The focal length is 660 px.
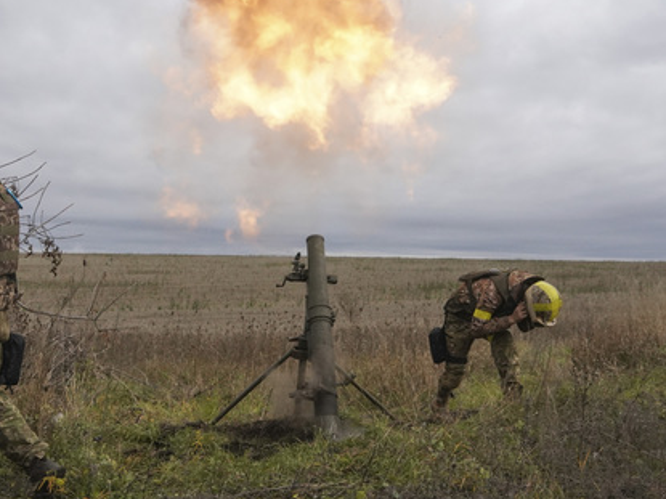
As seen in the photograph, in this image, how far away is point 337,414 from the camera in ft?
24.0

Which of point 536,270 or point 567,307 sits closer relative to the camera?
point 567,307

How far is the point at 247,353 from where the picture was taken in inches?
440

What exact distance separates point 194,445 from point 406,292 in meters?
22.1

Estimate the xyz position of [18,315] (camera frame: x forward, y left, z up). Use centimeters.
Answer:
(728, 357, -75)

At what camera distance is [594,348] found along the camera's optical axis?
37.2 feet

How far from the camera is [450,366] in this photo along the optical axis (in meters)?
8.06

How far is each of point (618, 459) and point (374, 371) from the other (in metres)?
3.94

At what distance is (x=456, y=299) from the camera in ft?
27.0

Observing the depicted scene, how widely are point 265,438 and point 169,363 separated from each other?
3913mm

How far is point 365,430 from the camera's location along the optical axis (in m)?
7.01

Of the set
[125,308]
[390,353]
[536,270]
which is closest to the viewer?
[390,353]

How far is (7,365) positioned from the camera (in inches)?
190

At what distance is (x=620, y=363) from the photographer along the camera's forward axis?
1096 centimetres

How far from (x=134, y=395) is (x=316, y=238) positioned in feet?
10.5

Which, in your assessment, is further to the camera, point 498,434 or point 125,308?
point 125,308

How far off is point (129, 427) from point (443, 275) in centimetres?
3497

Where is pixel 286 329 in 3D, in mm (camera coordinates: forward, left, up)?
(15125, 1090, -1842)

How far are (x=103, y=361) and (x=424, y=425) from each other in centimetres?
550

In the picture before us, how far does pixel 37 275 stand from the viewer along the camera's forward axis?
1504 inches

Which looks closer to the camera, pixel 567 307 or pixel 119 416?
pixel 119 416

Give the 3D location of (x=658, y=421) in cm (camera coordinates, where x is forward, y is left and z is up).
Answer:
(682, -323, -170)

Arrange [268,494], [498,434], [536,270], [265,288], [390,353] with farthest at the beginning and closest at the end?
[536,270] > [265,288] > [390,353] > [498,434] > [268,494]
